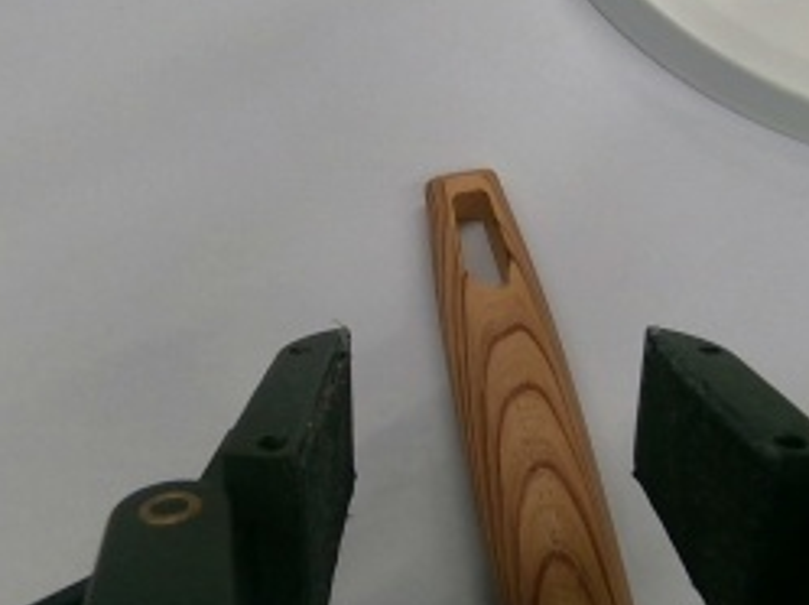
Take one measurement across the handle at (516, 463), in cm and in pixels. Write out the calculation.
Actual size: about 2.2 cm
Edges: (471, 474), (588, 446)
Size in the image = sqrt((588 - 471)^2 + (474 - 446)^2) = 120 px
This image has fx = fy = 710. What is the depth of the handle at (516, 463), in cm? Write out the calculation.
Depth = focal length * actual size / size in the image = 710 * 2.2 / 120 = 13.0 cm
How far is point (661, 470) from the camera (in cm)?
9.3
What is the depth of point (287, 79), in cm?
16.4
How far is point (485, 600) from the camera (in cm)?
13.0
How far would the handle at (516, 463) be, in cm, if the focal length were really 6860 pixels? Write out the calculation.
Depth = focal length * actual size / size in the image = 6860 * 2.2 / 120 = 125.8 cm
